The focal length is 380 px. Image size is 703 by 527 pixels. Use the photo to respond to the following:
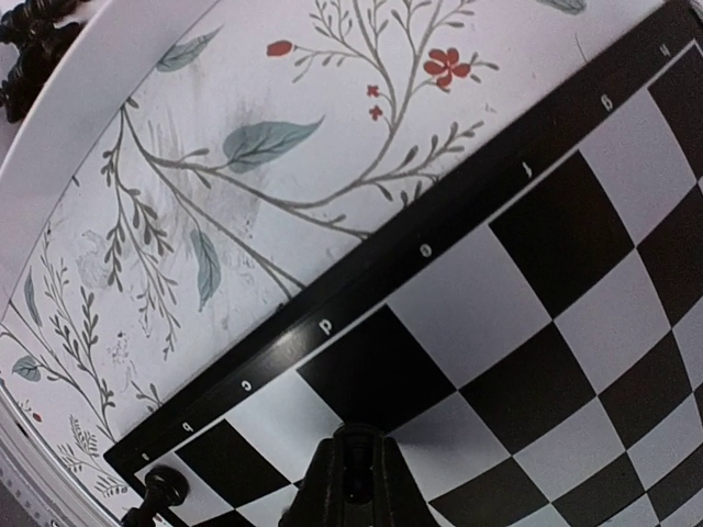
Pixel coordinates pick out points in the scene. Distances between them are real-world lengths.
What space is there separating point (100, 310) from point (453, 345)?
129 mm

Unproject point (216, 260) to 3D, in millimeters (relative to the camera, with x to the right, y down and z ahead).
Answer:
(-43, 0, 114)

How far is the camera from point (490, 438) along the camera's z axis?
9.6 cm

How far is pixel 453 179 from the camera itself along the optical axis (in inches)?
3.40

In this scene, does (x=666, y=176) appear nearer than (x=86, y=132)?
Yes

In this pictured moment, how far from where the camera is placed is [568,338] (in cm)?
8.8

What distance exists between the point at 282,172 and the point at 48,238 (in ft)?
0.362

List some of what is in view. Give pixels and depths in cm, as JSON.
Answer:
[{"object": "board", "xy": [549, 329], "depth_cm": 8.9}]

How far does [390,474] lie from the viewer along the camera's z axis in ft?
0.236

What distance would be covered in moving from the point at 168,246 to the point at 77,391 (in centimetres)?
9.6

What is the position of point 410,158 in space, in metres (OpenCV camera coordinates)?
(0.016, -0.029, 0.102)

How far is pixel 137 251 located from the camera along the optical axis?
0.385 ft

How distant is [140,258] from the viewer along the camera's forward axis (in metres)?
0.118

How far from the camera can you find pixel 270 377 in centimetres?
10.1

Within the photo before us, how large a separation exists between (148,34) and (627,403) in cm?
18.7

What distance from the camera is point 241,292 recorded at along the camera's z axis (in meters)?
0.115
